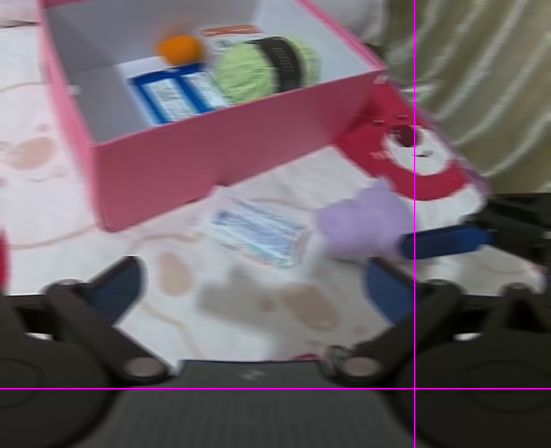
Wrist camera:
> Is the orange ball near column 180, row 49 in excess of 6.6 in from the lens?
yes
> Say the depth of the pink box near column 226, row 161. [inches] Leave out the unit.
11.2
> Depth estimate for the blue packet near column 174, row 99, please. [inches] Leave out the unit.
13.0
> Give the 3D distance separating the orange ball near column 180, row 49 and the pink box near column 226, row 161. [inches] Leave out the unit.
6.9
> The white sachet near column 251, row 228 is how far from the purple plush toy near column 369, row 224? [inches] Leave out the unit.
4.1
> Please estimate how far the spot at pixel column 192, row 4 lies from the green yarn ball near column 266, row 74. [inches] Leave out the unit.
5.3
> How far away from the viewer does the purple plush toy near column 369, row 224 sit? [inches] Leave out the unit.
12.3
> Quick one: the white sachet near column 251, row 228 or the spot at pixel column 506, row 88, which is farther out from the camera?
spot at pixel column 506, row 88
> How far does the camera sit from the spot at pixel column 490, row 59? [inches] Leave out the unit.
23.0
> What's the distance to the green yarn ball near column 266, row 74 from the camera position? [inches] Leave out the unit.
12.9
